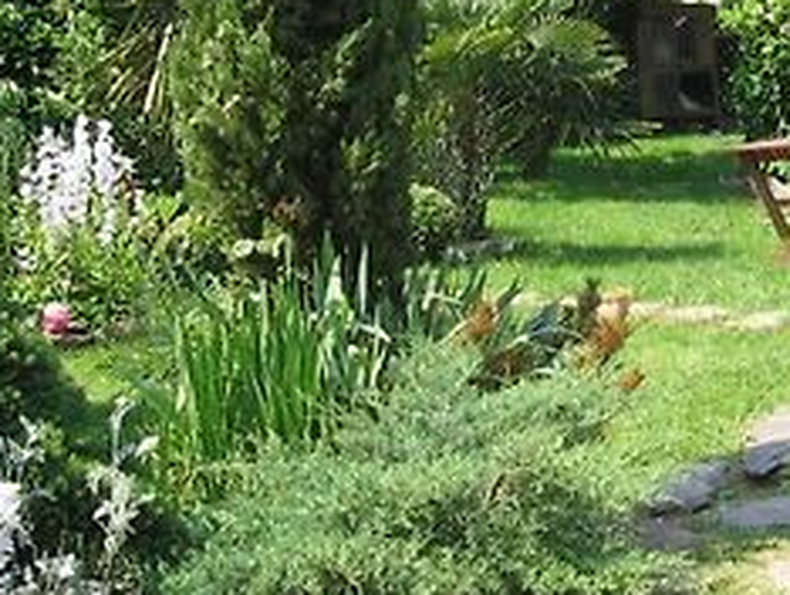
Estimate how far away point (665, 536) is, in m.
4.973
